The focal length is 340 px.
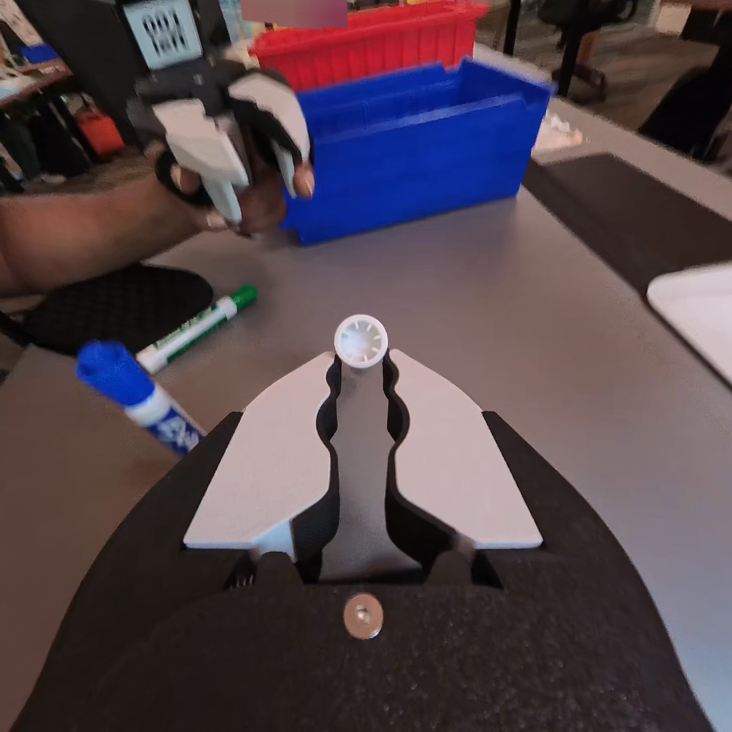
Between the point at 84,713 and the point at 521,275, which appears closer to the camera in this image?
the point at 84,713

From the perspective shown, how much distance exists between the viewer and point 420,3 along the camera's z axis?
0.772 metres

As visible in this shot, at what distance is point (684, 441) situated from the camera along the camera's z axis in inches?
7.82

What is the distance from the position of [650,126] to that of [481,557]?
8.668ft

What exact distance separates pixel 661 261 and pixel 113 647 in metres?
0.415

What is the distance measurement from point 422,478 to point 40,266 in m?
0.450

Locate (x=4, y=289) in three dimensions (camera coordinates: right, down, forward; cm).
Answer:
(-37.7, -7.9, 35.6)

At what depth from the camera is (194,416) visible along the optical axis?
0.832 feet

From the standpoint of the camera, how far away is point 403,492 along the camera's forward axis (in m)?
0.071

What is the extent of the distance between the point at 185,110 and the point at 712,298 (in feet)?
1.267

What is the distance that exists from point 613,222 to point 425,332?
0.246 metres

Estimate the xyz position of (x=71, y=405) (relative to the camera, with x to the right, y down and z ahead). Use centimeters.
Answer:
(-24.2, 3.3, 27.7)

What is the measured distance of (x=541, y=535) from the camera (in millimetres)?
63

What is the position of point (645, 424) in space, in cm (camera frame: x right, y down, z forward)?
(17.0, 3.7, 20.9)

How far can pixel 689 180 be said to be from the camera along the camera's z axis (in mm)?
391

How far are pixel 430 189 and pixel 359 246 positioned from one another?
9.7 centimetres

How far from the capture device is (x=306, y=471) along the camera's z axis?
7.6 centimetres

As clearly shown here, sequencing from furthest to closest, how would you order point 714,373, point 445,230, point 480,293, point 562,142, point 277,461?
point 562,142 → point 445,230 → point 480,293 → point 714,373 → point 277,461

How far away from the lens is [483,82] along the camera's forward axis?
1.439 ft

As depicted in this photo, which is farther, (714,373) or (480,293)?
(480,293)

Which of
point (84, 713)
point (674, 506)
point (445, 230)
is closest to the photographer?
point (84, 713)

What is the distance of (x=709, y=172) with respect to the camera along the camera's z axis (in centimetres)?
39.8

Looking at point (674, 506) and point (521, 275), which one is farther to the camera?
point (521, 275)
